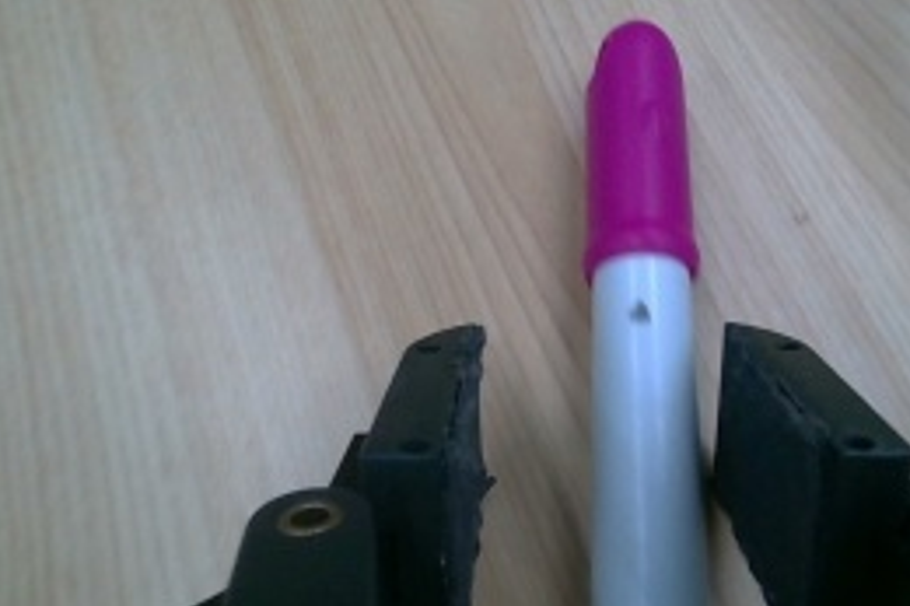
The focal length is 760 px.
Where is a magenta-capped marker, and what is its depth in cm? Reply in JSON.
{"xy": [635, 106], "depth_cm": 12.4}
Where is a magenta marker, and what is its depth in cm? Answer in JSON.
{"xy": [649, 586], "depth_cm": 9.5}
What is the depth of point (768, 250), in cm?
12.7
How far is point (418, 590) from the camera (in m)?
0.07
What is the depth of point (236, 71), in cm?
14.0
